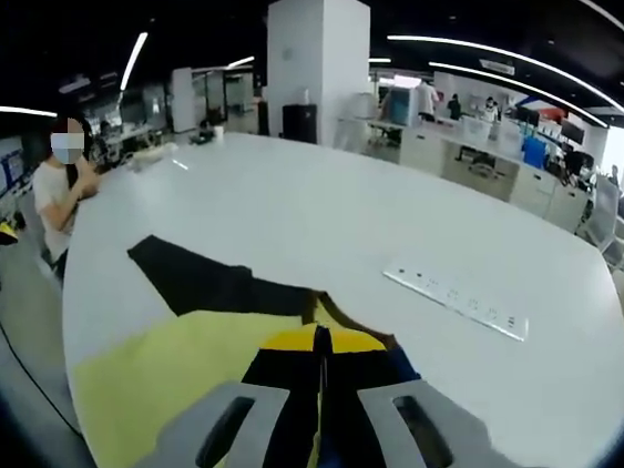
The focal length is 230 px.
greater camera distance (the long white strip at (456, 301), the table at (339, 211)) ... The table.
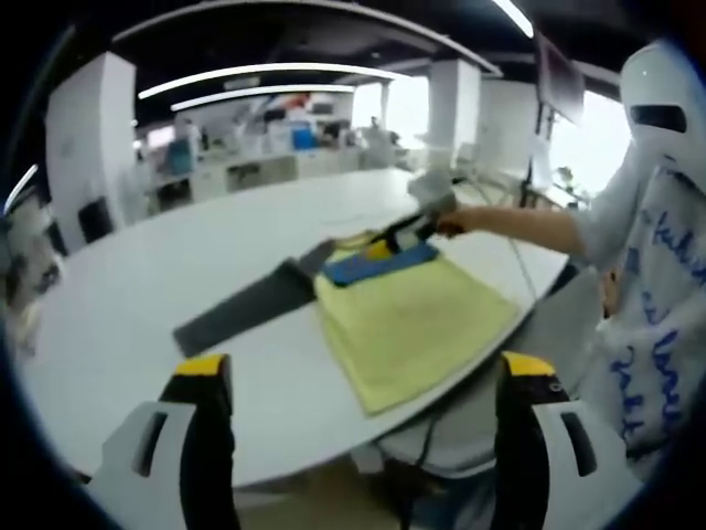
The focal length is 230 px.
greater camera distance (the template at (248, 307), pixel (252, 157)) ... Pixel (252, 157).
